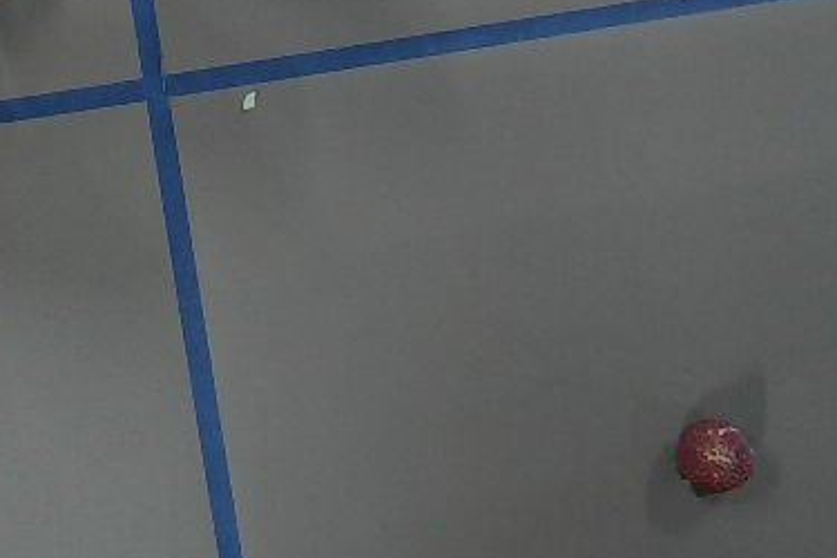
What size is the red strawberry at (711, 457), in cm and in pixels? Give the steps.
Actual size ≈ 2.9 cm
Opposite edges: (677, 457), (753, 457)
Size in pixels = 753 - 677 = 76 px
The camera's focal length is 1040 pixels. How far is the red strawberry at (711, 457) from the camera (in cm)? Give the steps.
Depth = focal length × actual size / size in pixels = 1040 × 2.9 / 76 = 39.7 cm
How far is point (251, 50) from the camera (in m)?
0.446
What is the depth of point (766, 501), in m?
0.447
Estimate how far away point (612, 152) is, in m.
0.450
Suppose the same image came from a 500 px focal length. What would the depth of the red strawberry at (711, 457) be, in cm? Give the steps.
Depth = focal length × actual size / size in pixels = 500 × 2.9 / 76 = 19.1 cm
